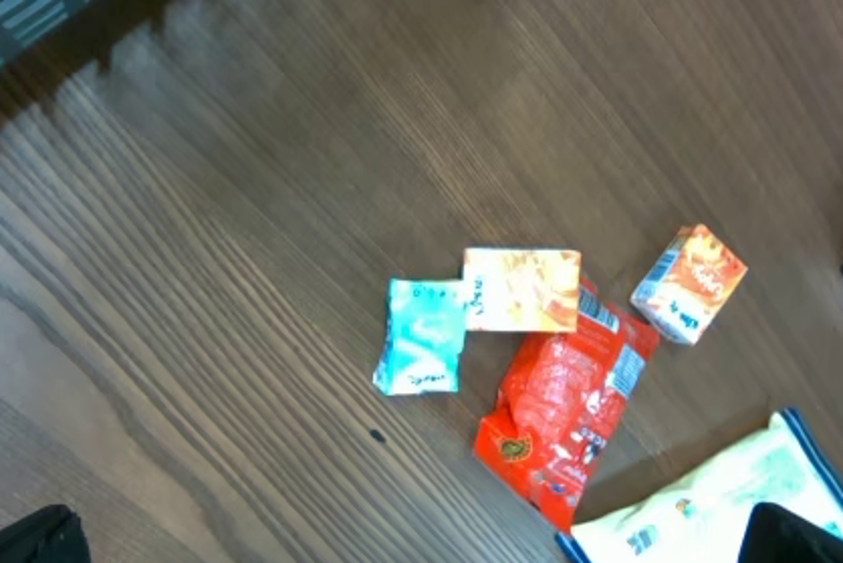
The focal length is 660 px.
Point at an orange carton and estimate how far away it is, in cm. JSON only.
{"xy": [684, 289], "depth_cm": 46.6}
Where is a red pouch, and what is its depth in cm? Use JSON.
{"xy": [549, 424], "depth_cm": 43.0}
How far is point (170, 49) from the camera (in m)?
0.364
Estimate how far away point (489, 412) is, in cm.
45.8
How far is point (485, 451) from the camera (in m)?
0.430
